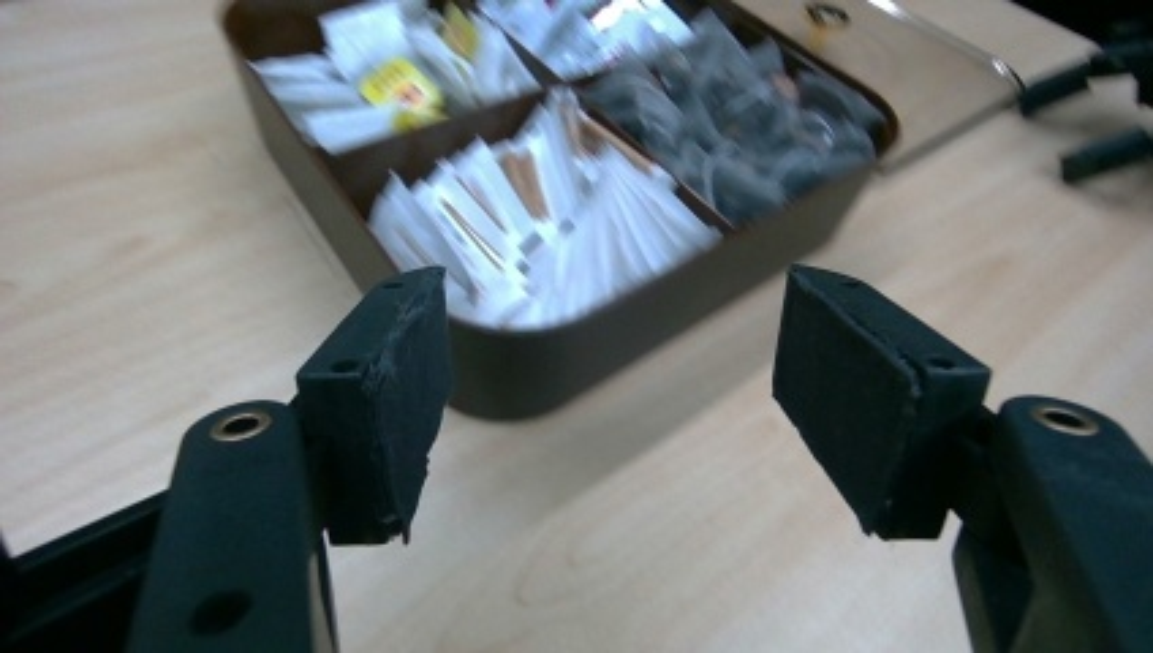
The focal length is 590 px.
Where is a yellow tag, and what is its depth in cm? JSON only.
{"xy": [398, 85], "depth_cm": 28.2}
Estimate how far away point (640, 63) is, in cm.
29.5
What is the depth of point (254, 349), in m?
0.24
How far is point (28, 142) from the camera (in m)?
0.29
